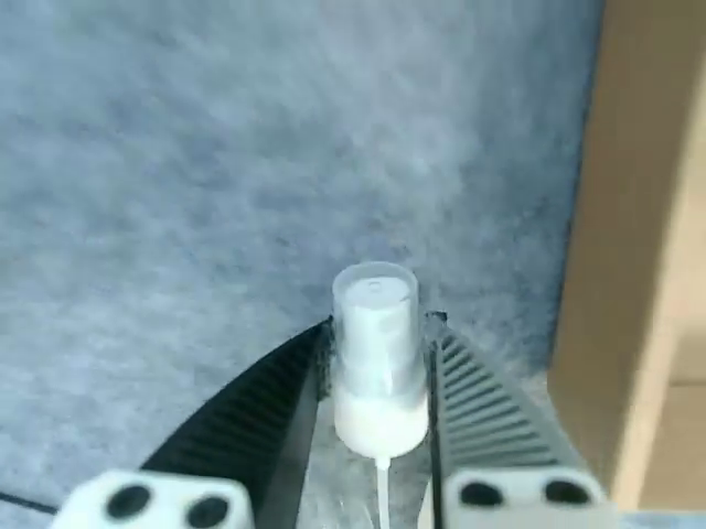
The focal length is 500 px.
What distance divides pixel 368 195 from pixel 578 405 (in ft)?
0.209

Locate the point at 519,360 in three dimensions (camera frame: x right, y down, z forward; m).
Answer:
(0.043, 0.025, 0.129)

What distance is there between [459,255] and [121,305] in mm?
85

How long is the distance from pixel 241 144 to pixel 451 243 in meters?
0.052

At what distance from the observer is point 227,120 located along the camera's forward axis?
0.344ft

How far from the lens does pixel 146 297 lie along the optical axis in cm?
12.6

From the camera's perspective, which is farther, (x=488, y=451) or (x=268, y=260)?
(x=268, y=260)

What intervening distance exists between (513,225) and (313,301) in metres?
0.051

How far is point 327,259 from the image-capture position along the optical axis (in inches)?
4.67

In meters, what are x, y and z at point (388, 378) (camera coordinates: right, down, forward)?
(0.009, 0.027, 0.117)

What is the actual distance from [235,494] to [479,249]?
7.2cm

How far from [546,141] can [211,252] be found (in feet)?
0.259

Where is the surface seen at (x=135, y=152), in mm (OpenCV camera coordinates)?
(-47, -24, 109)

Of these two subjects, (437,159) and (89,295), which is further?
(89,295)

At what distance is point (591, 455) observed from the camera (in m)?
0.101

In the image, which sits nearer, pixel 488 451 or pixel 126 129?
pixel 488 451

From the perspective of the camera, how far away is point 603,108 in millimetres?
91

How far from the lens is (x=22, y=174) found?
0.371 feet

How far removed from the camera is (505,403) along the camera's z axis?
9.7 cm

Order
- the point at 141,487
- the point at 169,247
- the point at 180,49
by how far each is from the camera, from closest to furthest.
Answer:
1. the point at 141,487
2. the point at 180,49
3. the point at 169,247

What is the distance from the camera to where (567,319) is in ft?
0.370

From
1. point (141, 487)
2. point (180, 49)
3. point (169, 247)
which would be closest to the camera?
point (141, 487)

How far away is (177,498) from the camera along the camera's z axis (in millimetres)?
74
